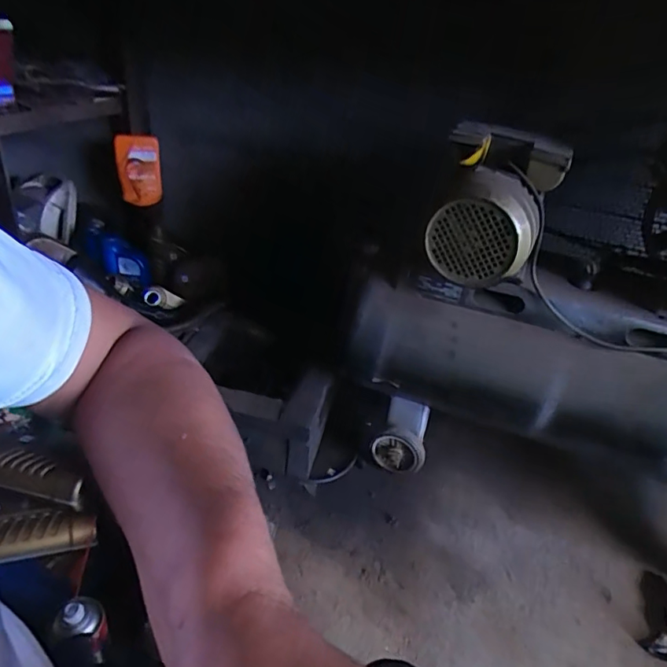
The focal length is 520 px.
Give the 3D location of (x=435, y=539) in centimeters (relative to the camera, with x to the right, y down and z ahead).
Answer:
(19.6, 39.6, 100.6)

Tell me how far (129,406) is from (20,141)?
1.610 m

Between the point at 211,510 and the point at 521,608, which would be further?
the point at 521,608

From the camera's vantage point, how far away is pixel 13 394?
28.2cm

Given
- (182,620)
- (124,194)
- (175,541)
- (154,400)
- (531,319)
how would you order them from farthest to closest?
1. (124,194)
2. (531,319)
3. (154,400)
4. (175,541)
5. (182,620)

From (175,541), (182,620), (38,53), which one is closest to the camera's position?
(182,620)

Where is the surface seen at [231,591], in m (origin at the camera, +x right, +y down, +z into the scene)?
(-0.035, 0.089, 0.180)

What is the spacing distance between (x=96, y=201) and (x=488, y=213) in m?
1.263

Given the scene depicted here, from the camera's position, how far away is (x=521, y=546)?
0.993 metres

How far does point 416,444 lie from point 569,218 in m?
0.560

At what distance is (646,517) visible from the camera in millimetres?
1183

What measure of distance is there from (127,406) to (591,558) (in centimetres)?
100.5

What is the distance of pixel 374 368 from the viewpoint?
1003 millimetres

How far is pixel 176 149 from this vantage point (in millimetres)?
1481

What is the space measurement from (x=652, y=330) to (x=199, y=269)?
1137mm

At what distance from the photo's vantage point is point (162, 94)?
4.823 feet

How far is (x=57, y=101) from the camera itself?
124.6 centimetres

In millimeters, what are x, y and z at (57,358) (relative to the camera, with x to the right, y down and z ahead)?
(-153, 14, 291)

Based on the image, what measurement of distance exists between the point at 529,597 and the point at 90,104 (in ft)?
4.933

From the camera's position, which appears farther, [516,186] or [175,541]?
[516,186]

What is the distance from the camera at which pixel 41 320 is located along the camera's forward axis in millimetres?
278

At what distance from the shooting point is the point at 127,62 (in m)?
1.401

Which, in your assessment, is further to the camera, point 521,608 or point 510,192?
point 521,608
